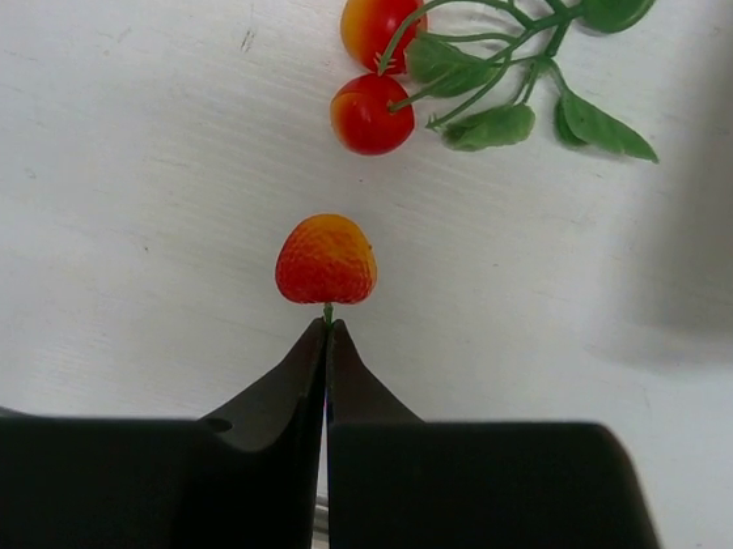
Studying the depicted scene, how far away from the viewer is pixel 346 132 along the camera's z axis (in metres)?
0.155

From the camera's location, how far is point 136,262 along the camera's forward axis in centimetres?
20.0

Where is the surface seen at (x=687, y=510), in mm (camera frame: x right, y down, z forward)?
(154, 113, 248)

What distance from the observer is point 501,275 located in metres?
0.193

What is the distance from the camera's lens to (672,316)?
197 mm

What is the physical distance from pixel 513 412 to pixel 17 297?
22.0 cm

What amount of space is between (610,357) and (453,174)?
4.01 inches

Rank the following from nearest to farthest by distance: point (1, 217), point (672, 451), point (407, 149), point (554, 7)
1. point (554, 7)
2. point (407, 149)
3. point (1, 217)
4. point (672, 451)

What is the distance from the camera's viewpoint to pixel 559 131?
165 millimetres

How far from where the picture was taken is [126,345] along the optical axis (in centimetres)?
22.2

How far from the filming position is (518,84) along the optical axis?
0.158 m

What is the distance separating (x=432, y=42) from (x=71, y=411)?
23.3 centimetres

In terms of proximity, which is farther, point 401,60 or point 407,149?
point 407,149

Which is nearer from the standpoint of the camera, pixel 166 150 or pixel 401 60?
pixel 401 60

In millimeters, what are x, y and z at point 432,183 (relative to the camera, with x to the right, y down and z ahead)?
(22, -31, 176)

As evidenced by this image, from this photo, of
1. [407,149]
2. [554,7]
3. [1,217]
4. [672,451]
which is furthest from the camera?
[672,451]

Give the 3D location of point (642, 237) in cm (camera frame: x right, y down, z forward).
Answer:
(9.7, -1.3, 18.2)

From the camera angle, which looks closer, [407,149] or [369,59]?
[369,59]

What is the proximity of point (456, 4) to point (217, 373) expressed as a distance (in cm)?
17.2

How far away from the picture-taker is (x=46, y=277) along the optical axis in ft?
0.678

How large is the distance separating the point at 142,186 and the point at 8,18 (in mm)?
64

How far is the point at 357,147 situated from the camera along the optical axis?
15.7 cm

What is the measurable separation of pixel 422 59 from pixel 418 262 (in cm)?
7.3
